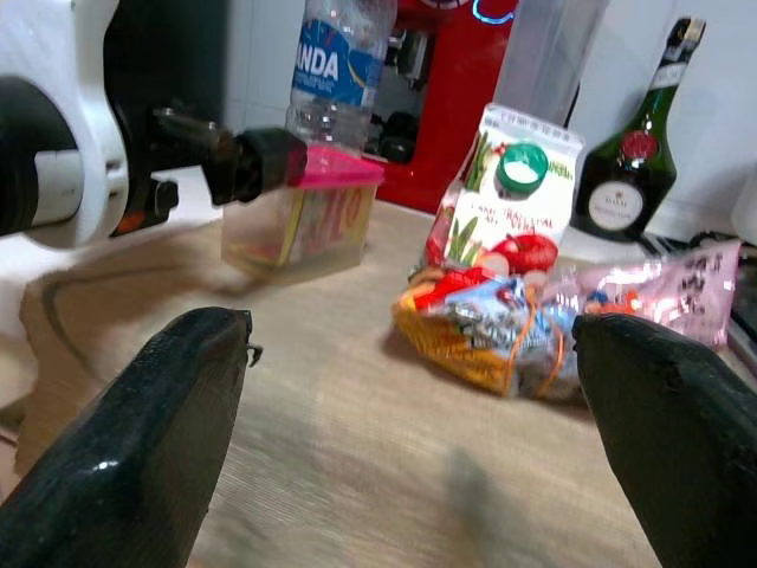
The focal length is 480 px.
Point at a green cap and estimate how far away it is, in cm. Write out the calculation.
Location: (529, 154)
Edge pixels: (509, 190), (537, 146)
Apparent size = sqrt((537 - 509)^2 + (190 - 146)^2) = 52 px
True size ≈ 3.0 cm
Distance from the camera = focal length * true size / apparent size = 480 * 3.0 / 52 = 27.7 cm
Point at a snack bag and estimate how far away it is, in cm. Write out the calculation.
Location: (503, 218)
Edge pixels: (453, 182), (568, 222)
Apparent size = sqrt((568 - 453)^2 + (222 - 182)^2) = 122 px
True size ≈ 7.8 cm
Distance from the camera = focal length * true size / apparent size = 480 * 7.8 / 122 = 30.7 cm
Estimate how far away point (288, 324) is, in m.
0.23
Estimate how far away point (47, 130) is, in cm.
13.9
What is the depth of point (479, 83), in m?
0.45
